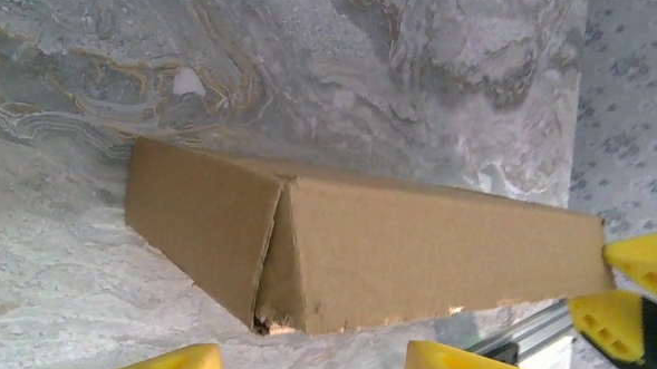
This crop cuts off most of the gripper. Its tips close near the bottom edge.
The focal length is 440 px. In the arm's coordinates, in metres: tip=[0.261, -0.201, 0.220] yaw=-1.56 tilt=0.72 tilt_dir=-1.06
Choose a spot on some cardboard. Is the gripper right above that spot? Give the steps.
Cardboard: at (311, 250)
Where the gripper would land: (97, 227)
Offset right in the image ≈ 0.029 m
Offset up in the image ≈ 0.014 m (measured in the arm's xy plane; from this camera angle, the point appears below the landing spot)
Image right, in the arm's axes = (cos(yaw), sin(yaw)) = (cos(-1.56), sin(-1.56)) = (0.011, -1.000)
Image up, in the arm's axes = (-sin(yaw), cos(yaw)) = (1.000, 0.011)
Move = offset right · image right + offset up · image up = 0.029 · (0.011, -1.000) + 0.014 · (1.000, 0.011) = (0.014, -0.029) m
Goal = tip + move = (0.261, -0.201) + (0.014, -0.029) = (0.275, -0.230) m
Length of the move = √(0.014² + (-0.029)²) = 0.032 m
Lined up (within 0.02 m)? 0.032 ≥ 0.02, so no
